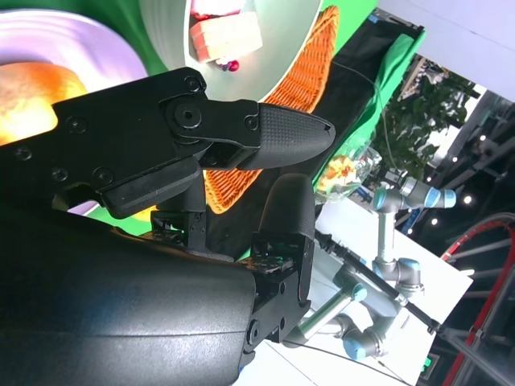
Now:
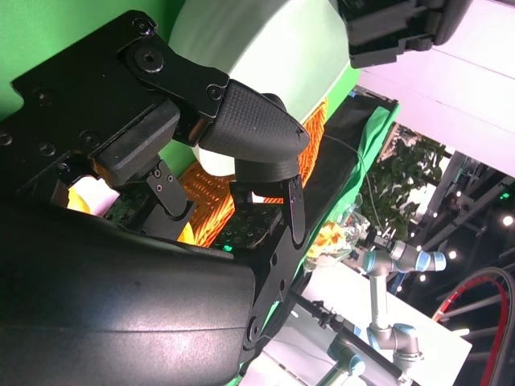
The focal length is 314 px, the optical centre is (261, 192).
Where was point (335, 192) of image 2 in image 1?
[348, 125]
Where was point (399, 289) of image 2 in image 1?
[410, 231]
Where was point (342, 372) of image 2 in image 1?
[345, 297]
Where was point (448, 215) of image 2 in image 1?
[468, 159]
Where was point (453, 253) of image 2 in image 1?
[468, 198]
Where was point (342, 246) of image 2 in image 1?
[352, 179]
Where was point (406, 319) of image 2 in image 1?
[412, 255]
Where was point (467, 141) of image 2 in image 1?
[500, 78]
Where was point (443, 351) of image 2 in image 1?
[444, 285]
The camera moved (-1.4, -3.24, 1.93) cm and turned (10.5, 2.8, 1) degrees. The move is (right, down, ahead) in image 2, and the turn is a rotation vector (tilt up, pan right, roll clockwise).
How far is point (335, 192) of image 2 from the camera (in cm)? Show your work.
Same point in image 1: (348, 125)
Lens distortion: small
Corrected for the turn = (348, 125) rotated by (-10.5, -2.8, -1) degrees = (329, 183)
Parallax in y = 183 - 192 = -9 px, too small to triangulate
Estimated depth ≈ 102.5 cm
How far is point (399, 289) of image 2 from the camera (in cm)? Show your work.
Same point in image 1: (410, 231)
Lens distortion: small
Corrected for the turn = (410, 231) rotated by (-10.5, -2.8, -1) degrees = (398, 287)
Parallax in y = 287 - 289 = -2 px, too small to triangulate
Estimated depth ≈ 528.3 cm
